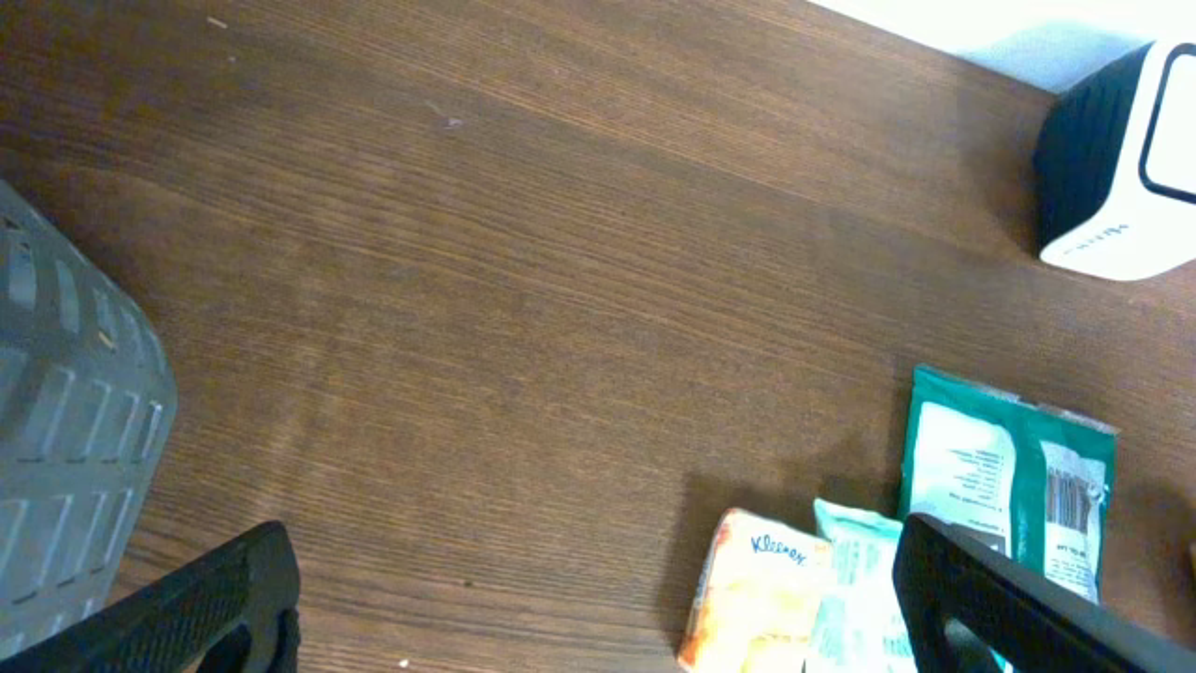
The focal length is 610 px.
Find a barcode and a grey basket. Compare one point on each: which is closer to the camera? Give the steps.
Barcode: at (1069, 501), depth ≈ 34.3 cm
Grey basket: at (88, 395), depth ≈ 18.7 cm
Comparison: 18.7 < 34.3
Closer to the camera: grey basket
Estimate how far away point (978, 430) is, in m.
0.346
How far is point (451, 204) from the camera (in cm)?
31.7
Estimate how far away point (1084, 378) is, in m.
0.388
